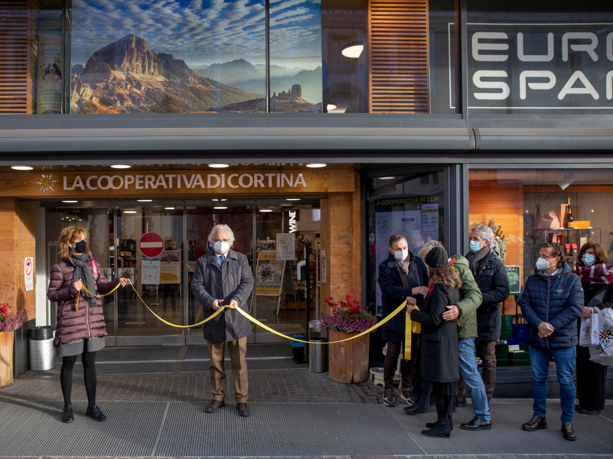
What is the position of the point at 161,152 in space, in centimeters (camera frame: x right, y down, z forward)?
(-172, -91, 549)

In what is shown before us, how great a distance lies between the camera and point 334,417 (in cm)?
494

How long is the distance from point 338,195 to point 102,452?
14.0 feet

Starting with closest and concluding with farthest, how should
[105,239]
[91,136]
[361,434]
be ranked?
[361,434] < [91,136] < [105,239]

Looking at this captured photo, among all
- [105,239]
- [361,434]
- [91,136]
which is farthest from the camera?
[105,239]

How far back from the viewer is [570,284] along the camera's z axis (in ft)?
14.9

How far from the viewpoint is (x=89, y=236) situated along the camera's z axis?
26.8ft

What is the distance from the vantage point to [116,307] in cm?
823

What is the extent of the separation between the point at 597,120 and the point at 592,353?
3.05 metres

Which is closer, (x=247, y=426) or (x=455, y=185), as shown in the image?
(x=247, y=426)

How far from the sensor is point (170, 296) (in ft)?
27.4

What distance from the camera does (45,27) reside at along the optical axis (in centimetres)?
606

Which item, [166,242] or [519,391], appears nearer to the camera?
[519,391]

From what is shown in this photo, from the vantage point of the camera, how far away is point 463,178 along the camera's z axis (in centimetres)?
584

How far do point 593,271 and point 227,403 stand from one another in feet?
14.6

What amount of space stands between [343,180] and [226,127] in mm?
1784

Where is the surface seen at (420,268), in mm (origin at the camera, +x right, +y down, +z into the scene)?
(1278, 436, 5317)

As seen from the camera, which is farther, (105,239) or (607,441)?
(105,239)

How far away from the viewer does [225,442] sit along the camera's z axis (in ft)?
14.1

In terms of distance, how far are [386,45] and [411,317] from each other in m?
3.79

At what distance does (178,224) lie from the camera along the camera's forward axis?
8.24 meters

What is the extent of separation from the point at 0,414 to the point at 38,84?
4039 mm

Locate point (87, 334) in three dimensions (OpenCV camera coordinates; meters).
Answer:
(-2.18, 1.04, 4.60)
